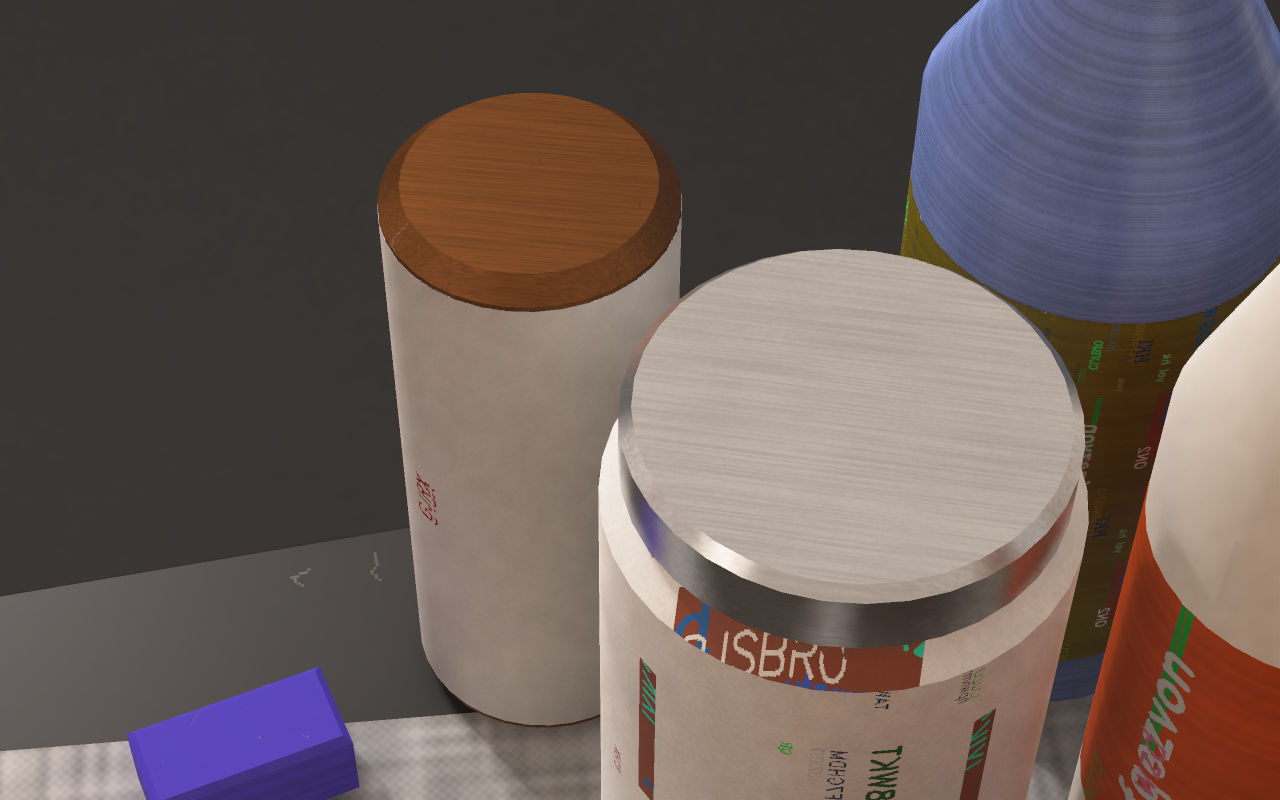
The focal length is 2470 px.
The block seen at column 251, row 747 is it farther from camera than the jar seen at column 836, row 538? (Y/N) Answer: Y
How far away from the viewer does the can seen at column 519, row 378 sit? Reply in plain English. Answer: I'd say 42.6 centimetres.
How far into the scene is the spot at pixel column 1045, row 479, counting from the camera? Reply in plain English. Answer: I'd say 36.7 centimetres.
